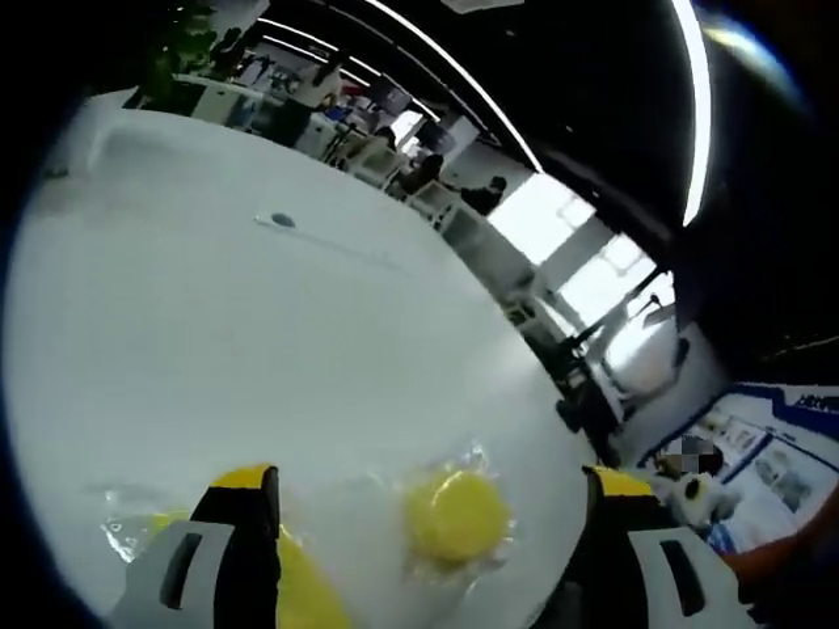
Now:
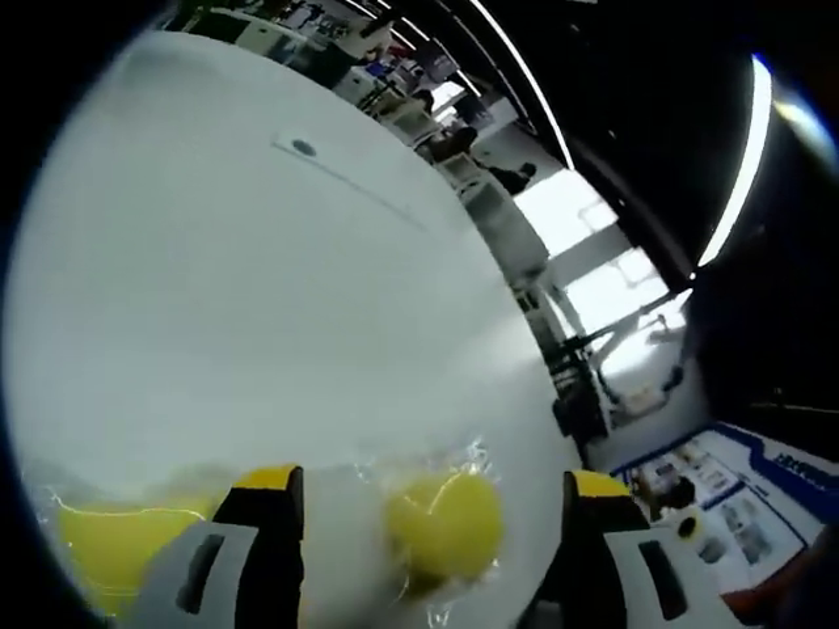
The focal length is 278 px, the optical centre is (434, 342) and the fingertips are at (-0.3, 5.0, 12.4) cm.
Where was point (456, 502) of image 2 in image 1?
[457, 497]
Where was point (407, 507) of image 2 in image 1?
[413, 505]
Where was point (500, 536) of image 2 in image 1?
[506, 524]
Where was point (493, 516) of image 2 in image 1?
[495, 506]
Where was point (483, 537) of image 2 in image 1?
[488, 526]
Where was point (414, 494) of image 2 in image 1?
[419, 494]
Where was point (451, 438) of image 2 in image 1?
[448, 443]
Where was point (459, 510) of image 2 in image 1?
[460, 504]
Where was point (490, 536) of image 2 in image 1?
[496, 524]
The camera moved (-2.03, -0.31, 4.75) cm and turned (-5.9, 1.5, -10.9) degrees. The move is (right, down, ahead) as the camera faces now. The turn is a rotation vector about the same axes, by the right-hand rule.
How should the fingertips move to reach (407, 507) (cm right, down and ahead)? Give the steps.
Same point in image 1: (413, 505)
Lens distortion: large, but it has little effect on this depth
Corrected for the turn = (413, 505) rotated by (5.9, -1.5, 10.9) degrees = (381, 462)
Parallax in y = 462 - 507 = -45 px
Pixels from centre = 462 - 342 = 120 px
Depth = (focal length × move down - pixels from centre × move ahead) / parallax = (278 × (-0.31) - 120 × 4.75) / (-45) = (-86.18 - 570) / (-45) = -656.18 / (-45) = 14.6 cm
Right of the camera ≈ -1.6 cm
Down from the camera ≈ 10.0 cm
Offset = (right, down, depth) - fingertips = (-1.6, 10.0, 14.6) - (-0.3, 5.0, 12.4) = (-1.3, 5.0, 2.2) cm
Would closing now pinch that exact spot? no
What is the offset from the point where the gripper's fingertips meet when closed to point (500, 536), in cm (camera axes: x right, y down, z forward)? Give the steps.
Same point in image 1: (506, 524)
Lens distortion: too large to triangulate
Depth ≈ 15.8 cm
Right of the camera ≈ 4.7 cm
Down from the camera ≈ 13.8 cm
Offset = (right, down, depth) - fingertips = (4.7, 13.8, 15.8) - (-0.3, 5.0, 12.4) = (5.0, 8.8, 3.4) cm
Would closing now pinch that exact spot? no
